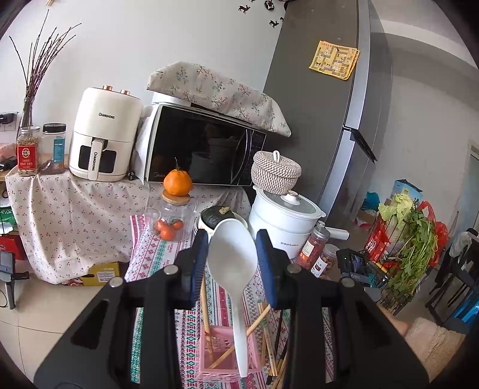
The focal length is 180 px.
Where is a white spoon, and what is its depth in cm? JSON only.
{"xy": [232, 251], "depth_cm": 12.9}
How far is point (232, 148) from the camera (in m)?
0.682
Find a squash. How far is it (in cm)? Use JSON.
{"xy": [215, 214], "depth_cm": 51.1}
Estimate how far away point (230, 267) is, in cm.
12.4
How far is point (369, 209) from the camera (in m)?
2.186
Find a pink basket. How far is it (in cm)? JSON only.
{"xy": [221, 343], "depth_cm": 20.9}
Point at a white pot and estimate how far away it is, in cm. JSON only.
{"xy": [288, 216], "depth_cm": 48.6}
